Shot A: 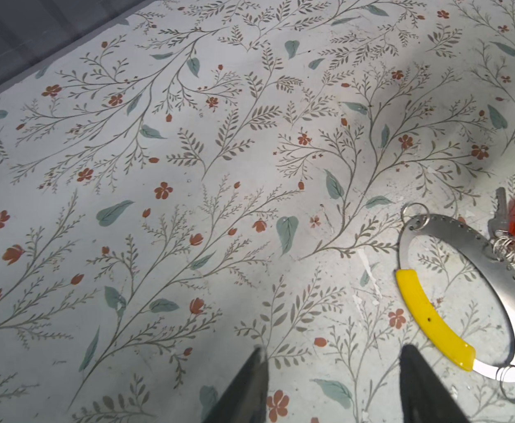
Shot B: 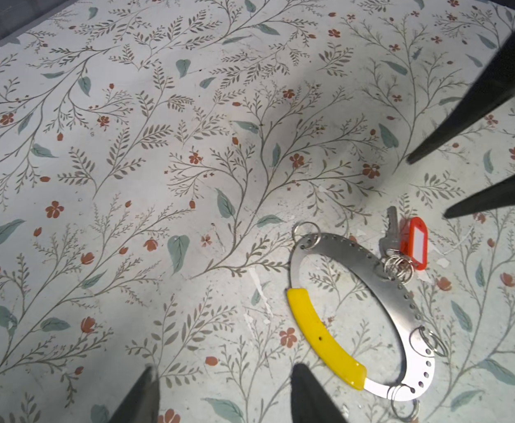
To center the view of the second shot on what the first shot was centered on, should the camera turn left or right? left
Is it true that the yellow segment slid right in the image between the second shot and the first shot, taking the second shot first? yes
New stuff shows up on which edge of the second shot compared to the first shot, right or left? right
